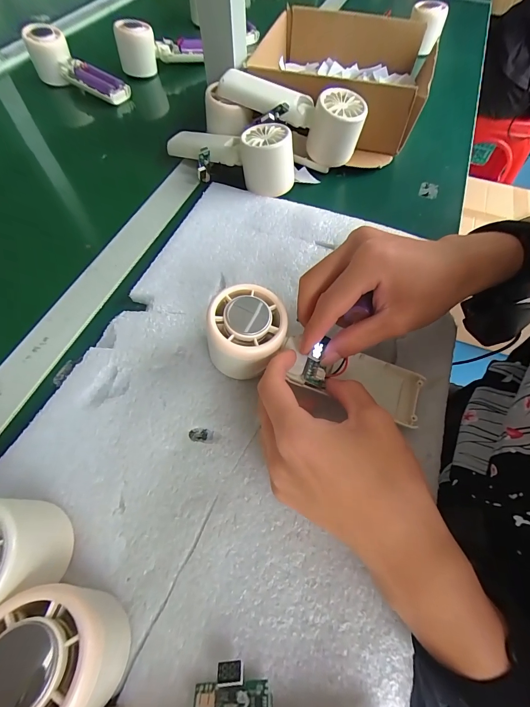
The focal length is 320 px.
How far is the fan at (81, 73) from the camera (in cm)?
48.8
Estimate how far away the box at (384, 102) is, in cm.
43.0
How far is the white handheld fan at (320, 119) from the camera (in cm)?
37.0
